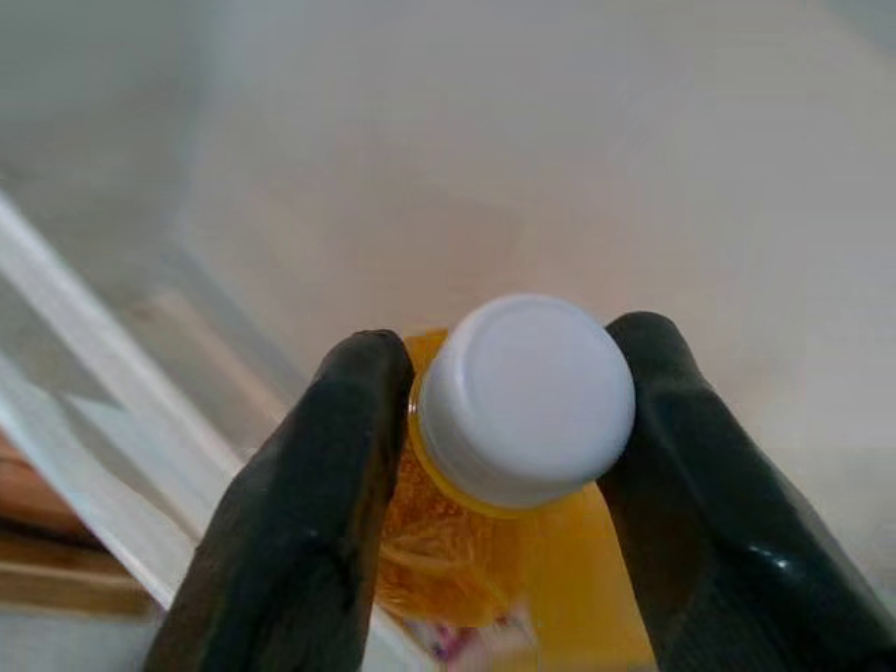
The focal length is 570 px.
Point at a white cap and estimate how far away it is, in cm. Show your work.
Position in the image: (525, 398)
Edges: (432, 458), (615, 344)
Apparent size = sqrt((615 - 432)**2 + (458 - 344)**2) = 216 px
Actual size ~ 3.0 cm
Distance from the camera = focal length * actual size / apparent size = 570 * 3.0 / 216 = 7.9 cm
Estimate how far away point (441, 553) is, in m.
0.105
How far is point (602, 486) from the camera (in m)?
0.089
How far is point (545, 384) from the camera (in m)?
0.074
